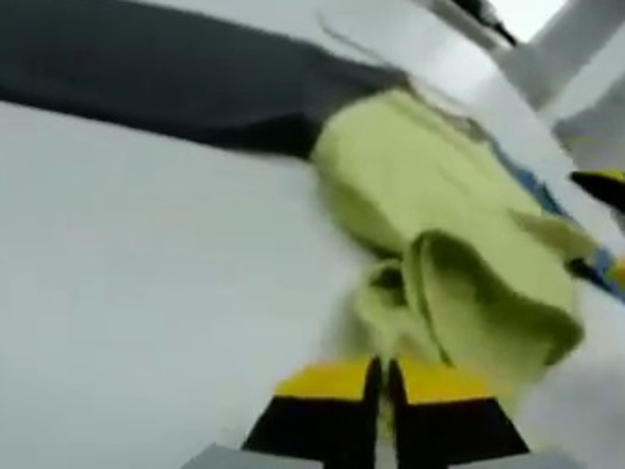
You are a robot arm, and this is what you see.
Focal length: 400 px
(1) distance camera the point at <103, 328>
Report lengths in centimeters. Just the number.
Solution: 10.6
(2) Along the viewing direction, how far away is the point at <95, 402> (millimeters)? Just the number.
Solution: 92
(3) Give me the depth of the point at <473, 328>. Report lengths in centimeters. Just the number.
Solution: 17.8
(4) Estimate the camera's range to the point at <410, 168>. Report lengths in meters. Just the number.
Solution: 0.259
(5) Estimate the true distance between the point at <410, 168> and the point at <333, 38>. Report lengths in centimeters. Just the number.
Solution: 19.1
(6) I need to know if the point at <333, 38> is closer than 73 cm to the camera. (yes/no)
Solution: yes
